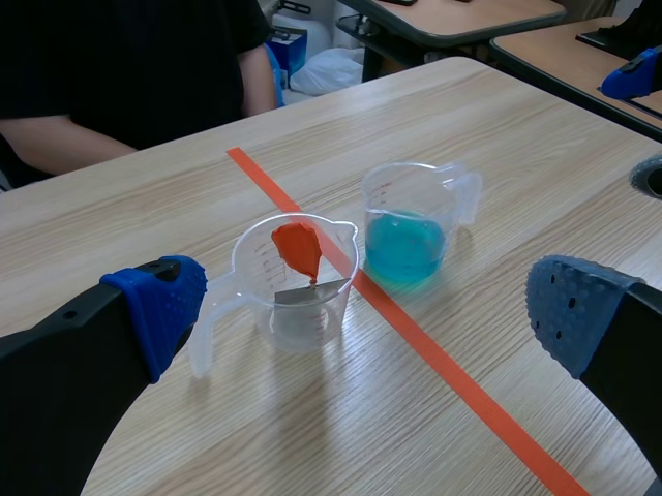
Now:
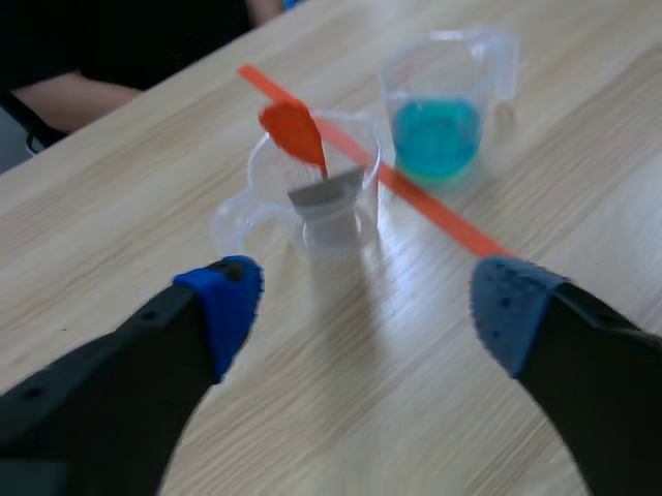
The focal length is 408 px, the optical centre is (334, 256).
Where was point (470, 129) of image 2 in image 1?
[435, 248]
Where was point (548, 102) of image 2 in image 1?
[501, 232]
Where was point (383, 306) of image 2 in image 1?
[339, 404]
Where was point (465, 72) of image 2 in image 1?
[436, 198]
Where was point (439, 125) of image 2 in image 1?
[409, 241]
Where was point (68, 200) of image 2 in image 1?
[31, 247]
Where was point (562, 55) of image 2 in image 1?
[514, 193]
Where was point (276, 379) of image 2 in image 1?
[223, 470]
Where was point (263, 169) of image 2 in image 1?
[245, 257]
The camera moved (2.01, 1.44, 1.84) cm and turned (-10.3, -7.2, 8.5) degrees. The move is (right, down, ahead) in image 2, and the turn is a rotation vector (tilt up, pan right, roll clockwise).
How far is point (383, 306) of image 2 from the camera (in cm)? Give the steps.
In image 1: (339, 404)
Lens distortion: small
With the camera's turn undone = (339, 404) rotated by (10.3, 7.2, -8.5) degrees = (405, 321)
Parallax in x = 405 - 383 = 22 px
Pixels from centre = 405 - 334 = 71 px
Depth = (focal length * move right - pixels from centre * move ahead) / parallax = (408 * 2.01 - 71 * 1.84) / 22 = (820.08 - 130.64) / 22 = 689.44 / 22 = 31.3 cm
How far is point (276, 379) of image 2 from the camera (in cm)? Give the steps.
In image 1: (223, 470)
Lens distortion: small
With the camera's turn undone = (223, 470) rotated by (10.3, 7.2, -8.5) degrees = (307, 389)
Parallax in x = 307 - 276 = 31 px
Pixels from centre = 307 - 334 = -27 px
Depth = (focal length * move right - pixels from centre * move ahead) / parallax = (408 * 2.01 - (-27) * 1.84) / 31 = (820.08 - (-49.68)) / 31 = 869.76 / 31 = 28.1 cm
